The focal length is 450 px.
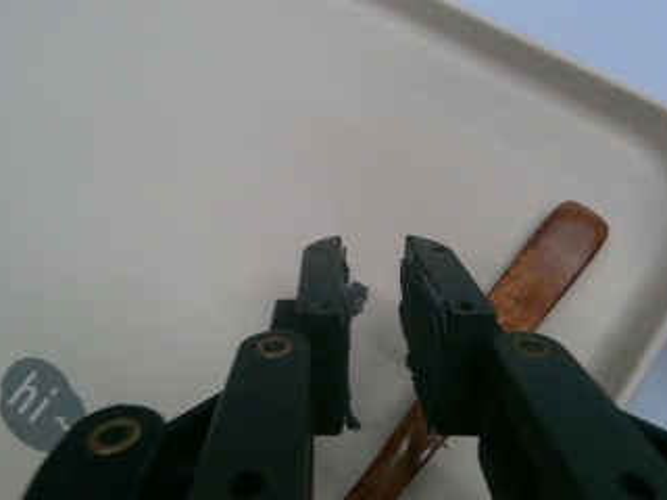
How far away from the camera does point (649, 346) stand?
0.359 ft

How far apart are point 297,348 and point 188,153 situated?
0.109 metres

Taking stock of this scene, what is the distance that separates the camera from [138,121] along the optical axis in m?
0.165

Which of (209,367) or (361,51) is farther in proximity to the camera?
(361,51)

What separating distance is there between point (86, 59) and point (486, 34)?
0.154 meters

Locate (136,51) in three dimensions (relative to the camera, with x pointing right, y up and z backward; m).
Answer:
(-0.078, 0.079, -0.179)

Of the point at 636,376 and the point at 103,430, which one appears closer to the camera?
the point at 103,430

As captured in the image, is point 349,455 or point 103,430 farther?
point 349,455

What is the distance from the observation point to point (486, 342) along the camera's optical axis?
0.073m

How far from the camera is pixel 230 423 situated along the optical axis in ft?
0.177

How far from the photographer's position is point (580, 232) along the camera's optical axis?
0.125 m

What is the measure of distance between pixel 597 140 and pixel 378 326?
0.093m

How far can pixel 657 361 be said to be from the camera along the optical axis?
119 millimetres

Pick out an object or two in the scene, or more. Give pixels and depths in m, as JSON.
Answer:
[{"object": "brown wooden spoon", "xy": [547, 271], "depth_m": 0.122}, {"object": "tray", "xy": [153, 157], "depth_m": 0.158}]

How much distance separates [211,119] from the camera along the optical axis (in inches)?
6.37

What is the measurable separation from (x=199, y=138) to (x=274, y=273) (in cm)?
6.0

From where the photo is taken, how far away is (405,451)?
0.106 metres

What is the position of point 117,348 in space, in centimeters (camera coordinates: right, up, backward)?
(-6.3, -2.9, -13.1)
